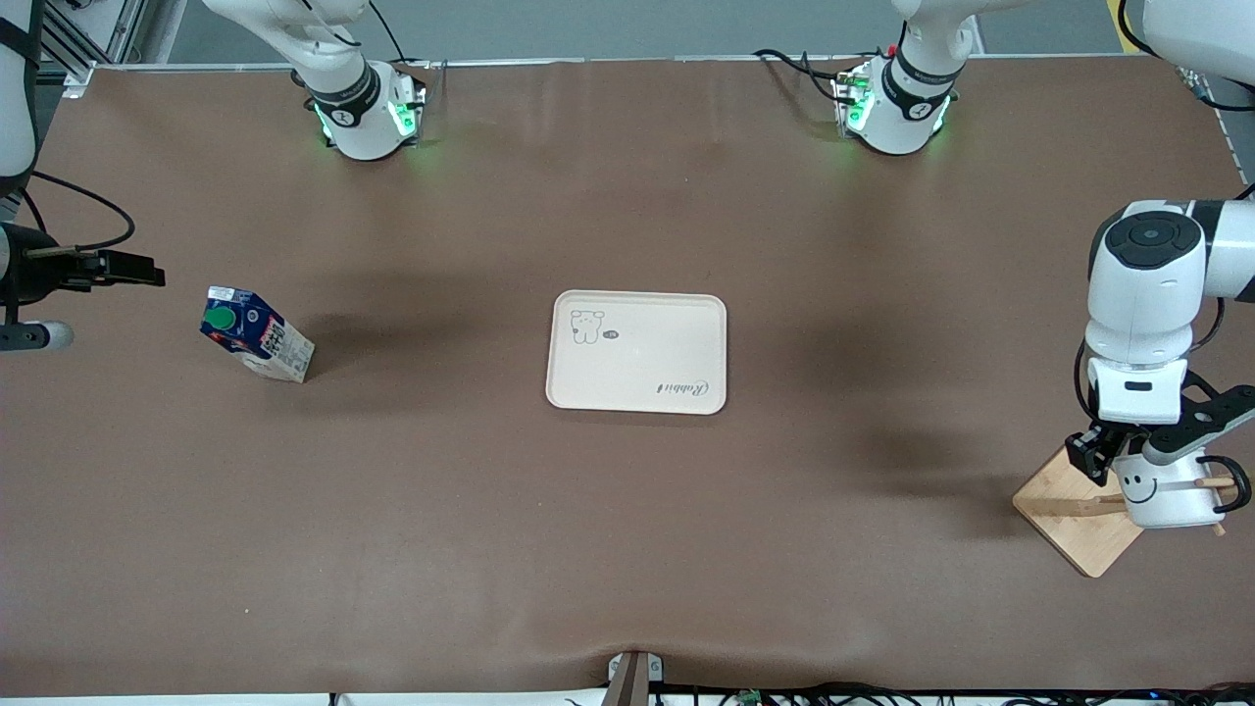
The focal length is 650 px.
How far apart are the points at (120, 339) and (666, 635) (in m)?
1.08
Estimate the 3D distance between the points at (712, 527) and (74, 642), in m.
0.99
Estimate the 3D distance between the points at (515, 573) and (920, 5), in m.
1.04
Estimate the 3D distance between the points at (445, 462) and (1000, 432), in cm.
92.0
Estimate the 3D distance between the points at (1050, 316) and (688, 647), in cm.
84.9
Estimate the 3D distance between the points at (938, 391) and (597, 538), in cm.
62.2
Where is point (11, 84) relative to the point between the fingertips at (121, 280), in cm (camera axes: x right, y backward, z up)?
12.4, 26.8, 12.3
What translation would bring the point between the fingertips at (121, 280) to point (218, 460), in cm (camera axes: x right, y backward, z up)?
-7.9, -30.8, -26.5
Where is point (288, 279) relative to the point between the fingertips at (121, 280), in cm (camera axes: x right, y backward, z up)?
-2.3, -42.5, 4.9
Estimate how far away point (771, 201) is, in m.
1.24
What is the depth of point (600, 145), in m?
1.28
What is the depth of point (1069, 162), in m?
1.26
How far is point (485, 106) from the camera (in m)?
1.32
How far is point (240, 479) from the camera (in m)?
1.07
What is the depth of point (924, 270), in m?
1.18
